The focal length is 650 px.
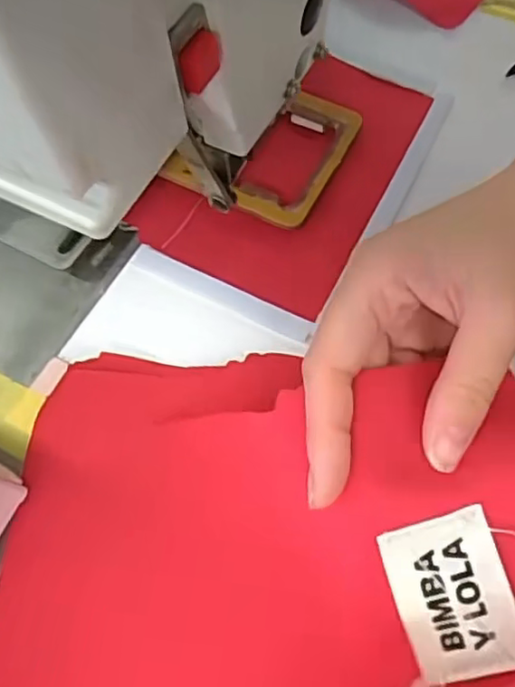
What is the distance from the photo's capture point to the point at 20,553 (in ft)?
0.838

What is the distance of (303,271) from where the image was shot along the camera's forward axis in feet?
0.962

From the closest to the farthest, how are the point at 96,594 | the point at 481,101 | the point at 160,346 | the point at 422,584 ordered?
the point at 422,584
the point at 96,594
the point at 160,346
the point at 481,101

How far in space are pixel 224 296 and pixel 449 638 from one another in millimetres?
161

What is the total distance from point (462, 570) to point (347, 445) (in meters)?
0.053

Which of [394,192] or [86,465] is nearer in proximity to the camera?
[86,465]

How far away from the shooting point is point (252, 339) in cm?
28.7

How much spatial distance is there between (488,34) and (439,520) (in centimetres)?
29.1

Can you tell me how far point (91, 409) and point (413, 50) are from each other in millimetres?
257

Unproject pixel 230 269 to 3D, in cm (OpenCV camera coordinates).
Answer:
(-1.2, -3.5, 29.7)

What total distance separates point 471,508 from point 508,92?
0.790 feet

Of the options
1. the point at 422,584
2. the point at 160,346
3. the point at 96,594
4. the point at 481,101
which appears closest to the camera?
the point at 422,584

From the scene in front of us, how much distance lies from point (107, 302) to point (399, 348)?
0.137m

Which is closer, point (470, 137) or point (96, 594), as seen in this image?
point (96, 594)

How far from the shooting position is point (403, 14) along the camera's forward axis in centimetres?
35.6

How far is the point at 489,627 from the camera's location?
0.666ft

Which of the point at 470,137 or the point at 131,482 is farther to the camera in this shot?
the point at 470,137

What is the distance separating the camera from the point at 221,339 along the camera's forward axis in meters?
0.287

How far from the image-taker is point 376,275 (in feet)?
0.669

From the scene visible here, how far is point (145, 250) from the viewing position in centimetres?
30.2

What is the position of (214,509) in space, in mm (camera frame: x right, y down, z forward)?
(-14, 56, 236)

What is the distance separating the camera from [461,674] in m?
0.207

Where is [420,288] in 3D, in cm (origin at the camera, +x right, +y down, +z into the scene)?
(5.3, -1.8, 20.6)
